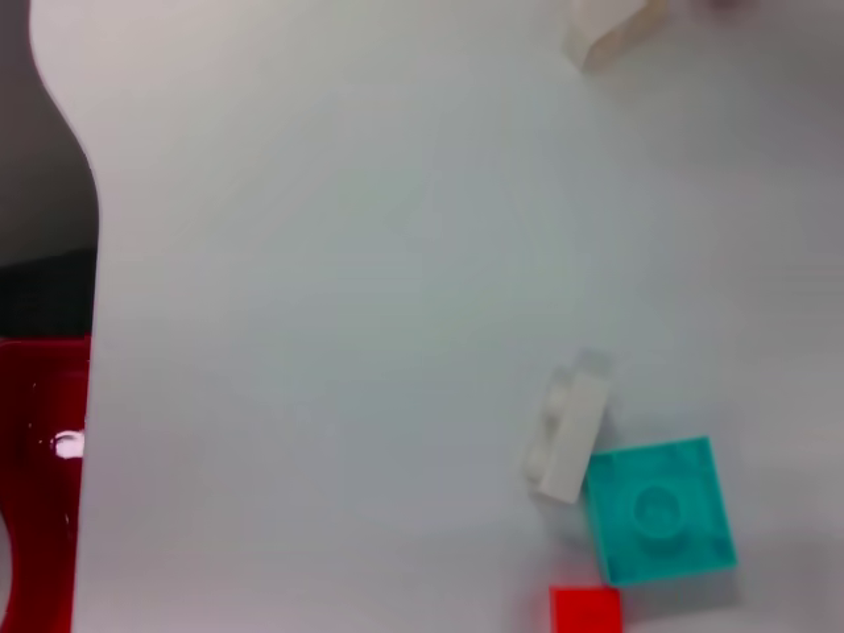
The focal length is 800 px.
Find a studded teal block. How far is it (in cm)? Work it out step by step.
Location: (660, 512)
Edge pixels: (588, 522), (723, 501)
Size in pixels = √((723 - 588)² + (522 - 501)²) = 137 px
True size ≈ 3.3 cm
Distance from the camera = focal length · true size / size in pixels = 800 · 3.3 / 137 = 19.3 cm
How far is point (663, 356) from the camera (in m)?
0.214
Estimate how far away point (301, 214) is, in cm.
22.2
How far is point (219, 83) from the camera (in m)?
0.230
